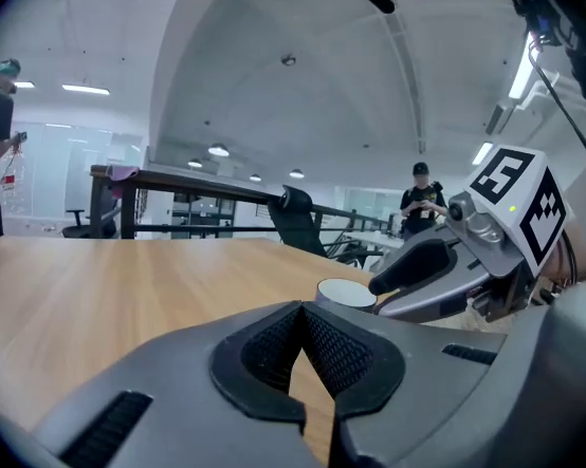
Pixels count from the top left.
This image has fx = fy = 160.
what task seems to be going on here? it looks like two grippers are being used to handle a round, white-topped object on a table.
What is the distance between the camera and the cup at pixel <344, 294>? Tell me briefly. Roughly 19 centimeters.
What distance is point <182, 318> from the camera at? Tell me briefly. Around 20 centimeters.
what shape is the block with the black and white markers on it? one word cube
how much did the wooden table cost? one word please unknown
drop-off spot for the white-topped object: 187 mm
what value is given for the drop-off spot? the drop-off spot is given as 187 mm.
